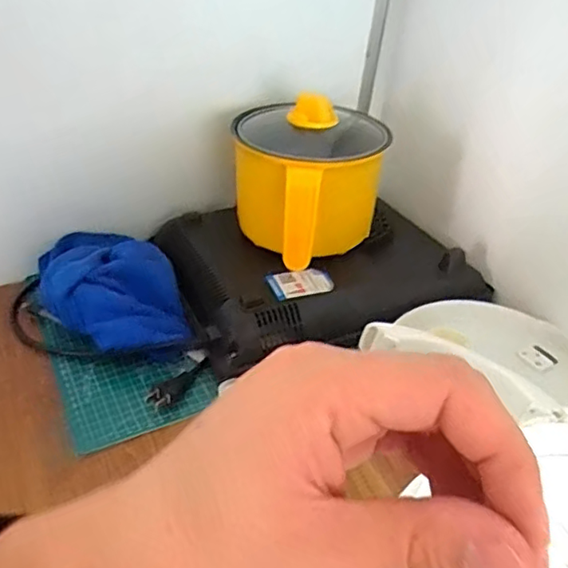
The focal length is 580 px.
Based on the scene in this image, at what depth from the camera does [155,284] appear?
23.88 inches

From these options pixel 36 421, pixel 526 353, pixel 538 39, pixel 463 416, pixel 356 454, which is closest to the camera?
pixel 463 416

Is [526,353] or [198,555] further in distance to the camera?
[526,353]

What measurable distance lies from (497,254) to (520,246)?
2.6 cm

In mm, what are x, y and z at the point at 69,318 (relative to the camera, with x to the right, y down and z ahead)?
(-212, 34, 576)

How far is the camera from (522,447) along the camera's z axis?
15.3 cm

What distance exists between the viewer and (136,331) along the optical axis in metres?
0.586

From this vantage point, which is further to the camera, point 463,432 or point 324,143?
point 324,143

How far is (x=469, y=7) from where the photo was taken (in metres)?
0.723

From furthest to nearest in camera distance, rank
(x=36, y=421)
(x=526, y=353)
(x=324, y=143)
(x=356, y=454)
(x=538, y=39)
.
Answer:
(x=538, y=39) > (x=324, y=143) > (x=526, y=353) > (x=36, y=421) > (x=356, y=454)

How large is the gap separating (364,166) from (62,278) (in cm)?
33.1

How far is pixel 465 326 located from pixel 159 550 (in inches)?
20.70

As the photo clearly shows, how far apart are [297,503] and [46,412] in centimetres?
45.0

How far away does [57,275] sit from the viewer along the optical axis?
61.0 centimetres

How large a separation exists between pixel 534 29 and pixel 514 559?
2.470 ft

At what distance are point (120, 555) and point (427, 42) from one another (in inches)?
28.77

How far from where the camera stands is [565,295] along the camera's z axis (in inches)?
25.95

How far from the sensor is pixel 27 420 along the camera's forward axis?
1.763ft

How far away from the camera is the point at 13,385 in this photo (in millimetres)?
561

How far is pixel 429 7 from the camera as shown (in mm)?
718

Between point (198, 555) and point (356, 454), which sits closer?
point (198, 555)

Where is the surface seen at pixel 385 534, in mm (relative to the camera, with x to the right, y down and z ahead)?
(27, 66, 154)

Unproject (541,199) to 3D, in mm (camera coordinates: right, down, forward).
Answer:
(285, -93, 647)
